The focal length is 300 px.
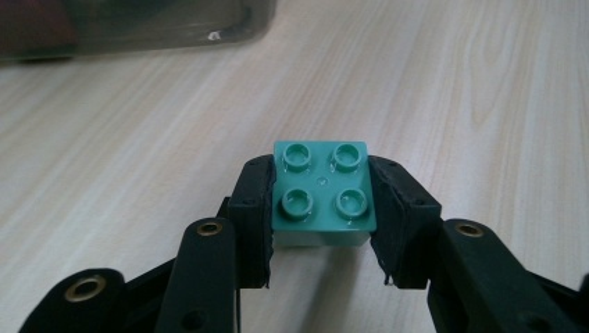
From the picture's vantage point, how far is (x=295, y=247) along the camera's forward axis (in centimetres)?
11.6

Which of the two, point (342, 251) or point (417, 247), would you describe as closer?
point (417, 247)

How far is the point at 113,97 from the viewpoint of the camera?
0.144 meters

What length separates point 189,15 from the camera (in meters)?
0.174

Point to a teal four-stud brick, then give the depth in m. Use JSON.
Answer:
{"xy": [322, 193], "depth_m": 0.089}

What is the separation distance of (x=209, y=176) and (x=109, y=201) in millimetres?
40

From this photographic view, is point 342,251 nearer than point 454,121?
Yes

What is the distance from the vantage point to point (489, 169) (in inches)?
5.43

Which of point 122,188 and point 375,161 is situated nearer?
point 375,161

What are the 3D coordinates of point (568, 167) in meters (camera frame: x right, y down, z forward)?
(0.130, 0.000, 0.141)

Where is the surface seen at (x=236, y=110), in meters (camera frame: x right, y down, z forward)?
(-0.028, -0.027, 0.145)

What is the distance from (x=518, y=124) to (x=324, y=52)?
0.352 feet

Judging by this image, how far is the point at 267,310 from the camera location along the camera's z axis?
0.344ft

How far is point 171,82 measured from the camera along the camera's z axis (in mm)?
151

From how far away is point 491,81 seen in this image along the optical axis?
165 millimetres

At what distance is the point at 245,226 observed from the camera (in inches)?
2.86

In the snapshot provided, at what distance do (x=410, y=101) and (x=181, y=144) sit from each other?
0.114m

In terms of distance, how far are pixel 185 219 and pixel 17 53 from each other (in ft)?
0.388
